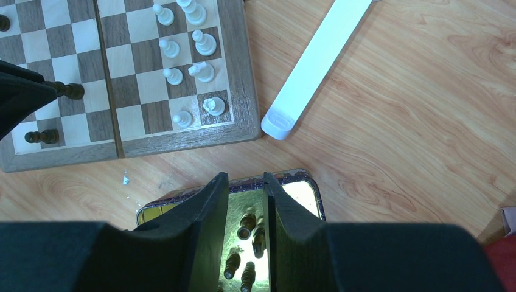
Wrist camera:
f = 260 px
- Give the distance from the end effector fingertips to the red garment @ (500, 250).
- Something like 26.0 cm.
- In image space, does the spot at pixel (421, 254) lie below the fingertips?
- Yes.
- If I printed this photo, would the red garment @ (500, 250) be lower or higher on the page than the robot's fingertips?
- In the photo, the red garment @ (500, 250) appears lower than the robot's fingertips.
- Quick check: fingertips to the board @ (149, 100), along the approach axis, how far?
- About 12.2 cm.
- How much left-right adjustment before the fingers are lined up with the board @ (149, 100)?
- 10.1 cm left or so.
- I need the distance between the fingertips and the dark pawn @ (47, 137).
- roughly 24.2 cm
